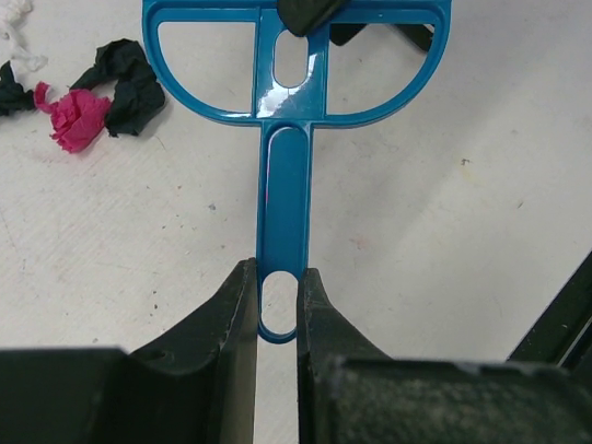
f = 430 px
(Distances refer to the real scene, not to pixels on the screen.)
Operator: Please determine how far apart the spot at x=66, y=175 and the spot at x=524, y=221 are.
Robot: Straight line: 13.5 inches.
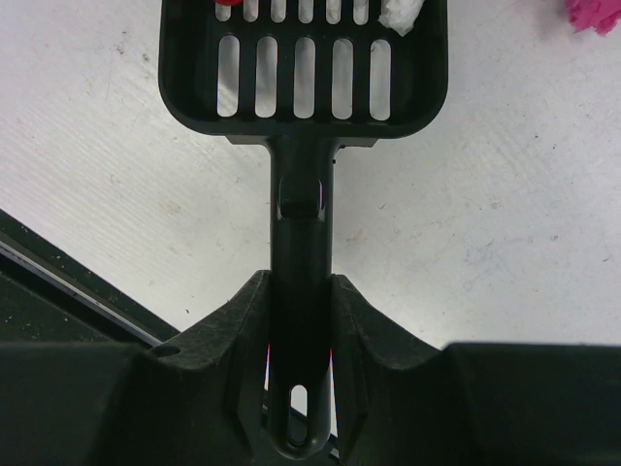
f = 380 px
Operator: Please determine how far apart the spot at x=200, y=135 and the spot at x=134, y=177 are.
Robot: Straight line: 1.7 inches.
